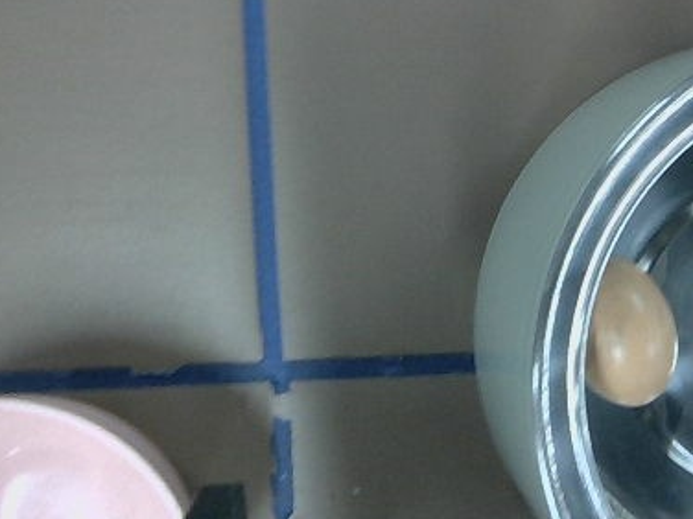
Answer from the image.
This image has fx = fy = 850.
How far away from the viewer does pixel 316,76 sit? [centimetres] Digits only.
40
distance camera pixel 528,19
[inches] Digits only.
15
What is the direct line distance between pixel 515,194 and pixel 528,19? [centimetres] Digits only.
9
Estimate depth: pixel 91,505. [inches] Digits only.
16
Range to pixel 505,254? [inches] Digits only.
13
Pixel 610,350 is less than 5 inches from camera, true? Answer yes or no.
No
